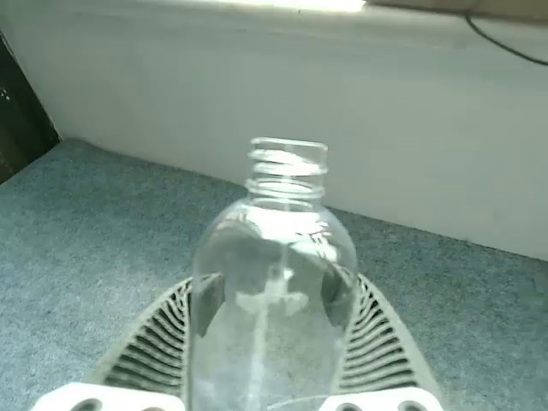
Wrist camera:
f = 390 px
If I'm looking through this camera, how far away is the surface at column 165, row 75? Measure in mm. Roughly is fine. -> 507 mm
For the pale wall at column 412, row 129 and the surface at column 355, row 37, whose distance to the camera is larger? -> the pale wall at column 412, row 129
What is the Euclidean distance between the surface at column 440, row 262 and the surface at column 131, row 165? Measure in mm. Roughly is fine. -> 501 mm
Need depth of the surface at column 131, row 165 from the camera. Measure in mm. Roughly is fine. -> 651 mm
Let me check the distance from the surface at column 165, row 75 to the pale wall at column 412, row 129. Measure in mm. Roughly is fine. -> 320 mm
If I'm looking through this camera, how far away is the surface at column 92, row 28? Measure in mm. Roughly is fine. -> 504 mm
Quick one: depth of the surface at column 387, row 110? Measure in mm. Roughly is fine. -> 400 mm
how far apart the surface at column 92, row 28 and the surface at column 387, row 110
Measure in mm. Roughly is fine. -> 393 mm
